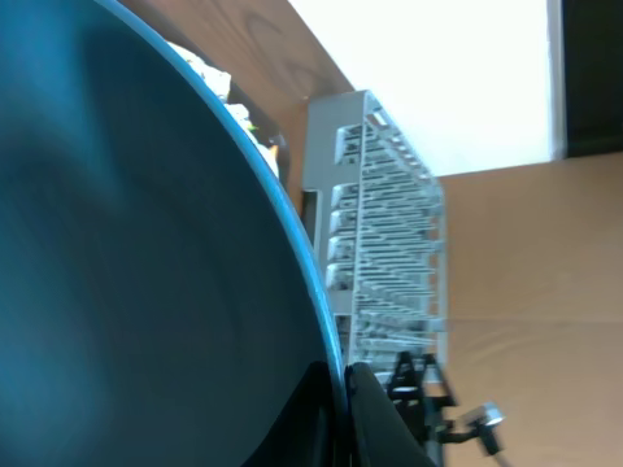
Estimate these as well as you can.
<question>Range to the spot at (588,441)? Use m. Return JSON.</question>
<answer>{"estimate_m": 0.858}</answer>
<question>Estimate the camera's range to the spot at (536,278). Use m. Return JSON.</question>
<answer>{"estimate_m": 1.004}</answer>
<question>I'd like the distance from the camera to the spot at (419,33). Use m. Return JSON.</question>
<answer>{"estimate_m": 0.699}</answer>
<question>Please determine whether the spot at (226,69) is closer to the camera than the spot at (436,101). Return JSON.</question>
<answer>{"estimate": true}</answer>
<question>From this vantage point, how far off is the spot at (110,258)? Use m. Return JSON.</question>
<answer>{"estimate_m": 0.137}</answer>
<question>What's the 3D distance the spot at (436,101) to the spot at (536,278)? Use m. Return JSON.</question>
<answer>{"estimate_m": 0.500}</answer>
<question>From this vantage point, how far off is the spot at (4,370)? Use m. Return JSON.</question>
<answer>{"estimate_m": 0.142}</answer>
